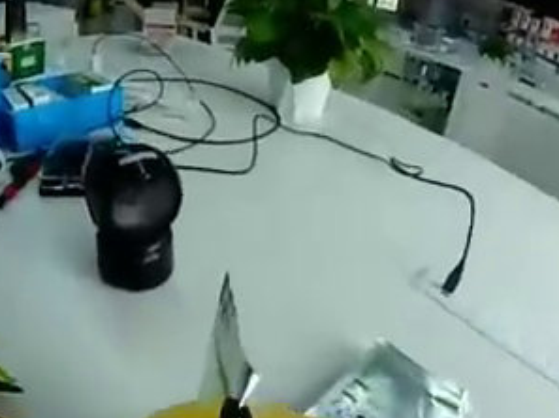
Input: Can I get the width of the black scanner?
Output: Approx. 8.2 cm
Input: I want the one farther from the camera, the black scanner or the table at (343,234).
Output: The table
